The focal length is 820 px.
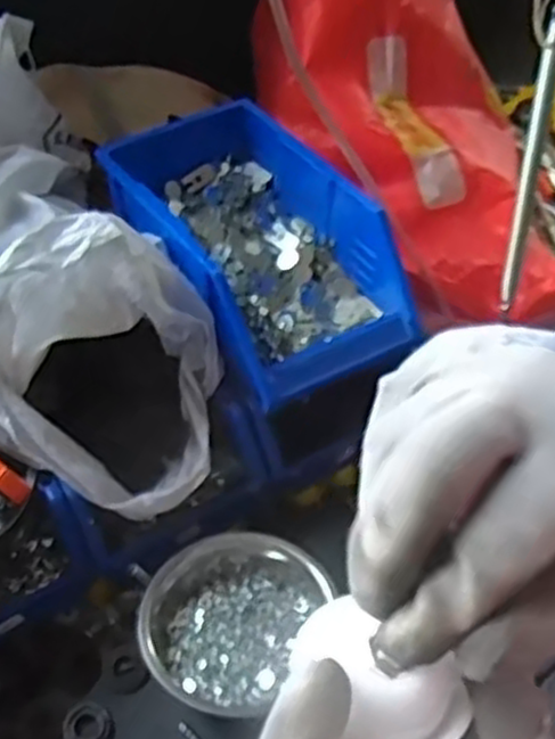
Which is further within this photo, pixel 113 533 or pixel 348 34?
pixel 348 34

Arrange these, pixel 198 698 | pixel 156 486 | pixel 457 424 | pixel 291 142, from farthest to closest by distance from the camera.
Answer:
pixel 291 142
pixel 156 486
pixel 198 698
pixel 457 424

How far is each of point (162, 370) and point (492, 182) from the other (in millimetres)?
465

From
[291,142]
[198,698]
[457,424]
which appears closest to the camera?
[457,424]

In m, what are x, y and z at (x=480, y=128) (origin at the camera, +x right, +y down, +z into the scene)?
(0.252, -0.299, 1.084)

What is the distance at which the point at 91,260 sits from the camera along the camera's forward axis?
30.07 inches

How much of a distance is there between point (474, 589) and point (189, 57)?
104.8 centimetres

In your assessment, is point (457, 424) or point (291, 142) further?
point (291, 142)

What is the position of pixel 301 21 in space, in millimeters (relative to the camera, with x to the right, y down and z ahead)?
(26, -409, 1019)

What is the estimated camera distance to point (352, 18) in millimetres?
1031

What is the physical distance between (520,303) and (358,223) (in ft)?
0.66

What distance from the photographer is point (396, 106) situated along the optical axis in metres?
1.04

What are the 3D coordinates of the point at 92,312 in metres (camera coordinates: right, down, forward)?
(-0.172, -0.052, 0.764)

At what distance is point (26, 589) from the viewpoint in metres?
0.79

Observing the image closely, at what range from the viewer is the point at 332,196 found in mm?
903

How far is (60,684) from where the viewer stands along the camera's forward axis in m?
0.77

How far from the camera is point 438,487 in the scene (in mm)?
199

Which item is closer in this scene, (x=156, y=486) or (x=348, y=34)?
(x=156, y=486)

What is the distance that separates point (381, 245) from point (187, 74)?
43.4cm

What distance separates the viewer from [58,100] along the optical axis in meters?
0.97

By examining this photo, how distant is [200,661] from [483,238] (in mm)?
568

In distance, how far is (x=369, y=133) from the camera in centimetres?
101.9

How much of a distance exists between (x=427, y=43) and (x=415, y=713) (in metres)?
1.00
